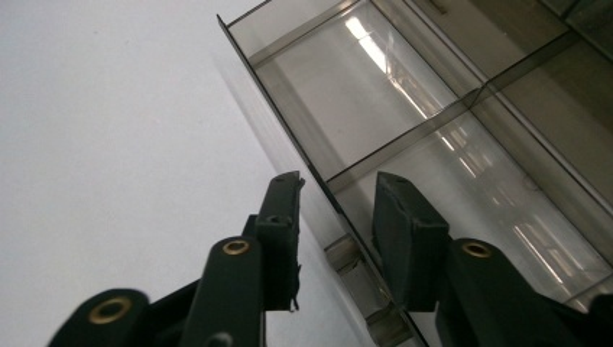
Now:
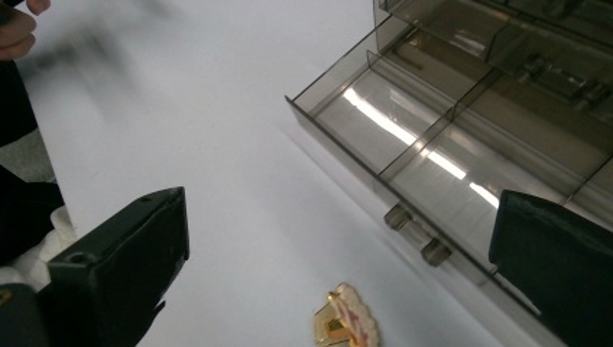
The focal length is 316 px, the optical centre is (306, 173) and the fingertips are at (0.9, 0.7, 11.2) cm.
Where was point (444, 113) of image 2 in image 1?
[463, 95]
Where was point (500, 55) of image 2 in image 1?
[589, 10]
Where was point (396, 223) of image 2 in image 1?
[341, 265]
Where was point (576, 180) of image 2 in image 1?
out of view
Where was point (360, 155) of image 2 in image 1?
[320, 135]
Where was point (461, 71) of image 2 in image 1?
[506, 30]
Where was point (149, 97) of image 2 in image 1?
out of view
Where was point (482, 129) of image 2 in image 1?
[511, 131]
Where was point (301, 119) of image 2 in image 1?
[242, 60]
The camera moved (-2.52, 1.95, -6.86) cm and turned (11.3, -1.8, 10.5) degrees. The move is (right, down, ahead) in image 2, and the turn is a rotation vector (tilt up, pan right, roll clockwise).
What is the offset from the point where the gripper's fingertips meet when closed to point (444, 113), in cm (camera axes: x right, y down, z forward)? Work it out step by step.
In image 1: (463, 95)
Lens distortion: small
Corrected for the turn = (463, 95) rotated by (-11.3, 1.8, -10.5) degrees = (458, 131)
Shift in y = 131 - 113 = 18 px
Pixels from centre = 131 - 173 = -42 px
Depth = (focal length * move down - pixels from centre * move ahead) / shift = (316 * 1.95 - (-42) * (-6.86)) / 18 = (616.2 - 288.12) / 18 = 328.08 / 18 = 18.2 cm
Right of the camera = (x - centre x) * depth / focal length = (444 - 306) * 18.2 / 316 = 7.9 cm
Down from the camera = (y - centre y) * depth / focal length = (113 - 173) * 18.2 / 316 = -3.5 cm
From the fingertips = (right, down, depth) - fingertips = (7.9, -3.5, 18.2) - (0.9, 0.7, 11.2) = (7.0, -4.2, 7.0) cm
Between the fingers? no
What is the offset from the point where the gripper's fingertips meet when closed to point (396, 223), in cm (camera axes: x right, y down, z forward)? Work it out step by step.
In image 1: (341, 265)
Lens distortion: small
Corrected for the turn = (341, 265) rotated by (-11.3, 1.8, -10.5) degrees = (378, 328)
Shift in y = 328 - 223 = 105 px
Pixels from centre = 328 - 173 = 155 px
Depth = (focal length * move down - pixels from centre * move ahead) / shift = (316 * 1.95 - 155 * (-6.86)) / 105 = (616.2 - (-1063.3)) / 105 = 1679.5 / 105 = 16.0 cm
Right of the camera = (x - centre x) * depth / focal length = (396 - 306) * 16.0 / 316 = 4.6 cm
Down from the camera = (y - centre y) * depth / focal length = (223 - 173) * 16.0 / 316 = 2.5 cm
From the fingertips = (right, down, depth) - fingertips = (4.6, 2.5, 16.0) - (0.9, 0.7, 11.2) = (3.7, 1.8, 4.8) cm
Between the fingers? no
